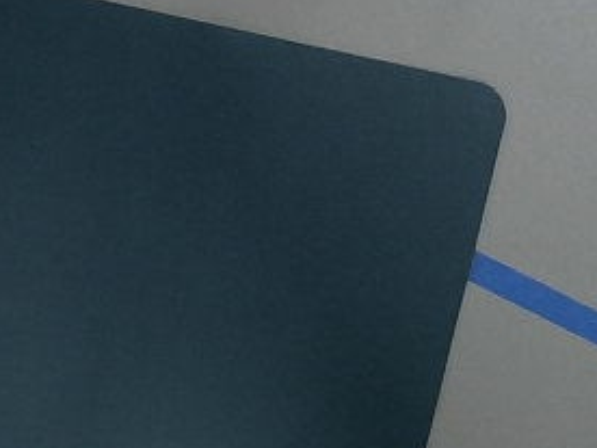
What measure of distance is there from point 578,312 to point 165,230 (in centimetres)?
13.8

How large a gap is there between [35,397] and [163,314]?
0.05 m

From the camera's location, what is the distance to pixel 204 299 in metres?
0.34

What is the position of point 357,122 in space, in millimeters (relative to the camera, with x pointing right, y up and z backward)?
(19, 33, -324)

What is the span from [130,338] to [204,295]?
0.03m

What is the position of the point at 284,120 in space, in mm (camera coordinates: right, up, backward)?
(-5, 34, -325)

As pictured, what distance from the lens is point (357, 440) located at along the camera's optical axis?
34.2 centimetres

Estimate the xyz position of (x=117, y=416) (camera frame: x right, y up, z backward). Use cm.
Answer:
(-6.2, -6.6, -34.2)

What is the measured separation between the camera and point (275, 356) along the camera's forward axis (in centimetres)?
33.8

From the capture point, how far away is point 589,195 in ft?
1.07

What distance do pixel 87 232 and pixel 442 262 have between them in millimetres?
118

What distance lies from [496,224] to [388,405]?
71 mm

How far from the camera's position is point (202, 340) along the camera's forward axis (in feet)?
1.11

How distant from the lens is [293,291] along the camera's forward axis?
13.15 inches

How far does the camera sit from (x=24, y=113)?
12.85 inches

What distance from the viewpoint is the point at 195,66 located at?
322 mm

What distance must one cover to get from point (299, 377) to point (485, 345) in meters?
0.06

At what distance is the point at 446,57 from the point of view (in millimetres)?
321
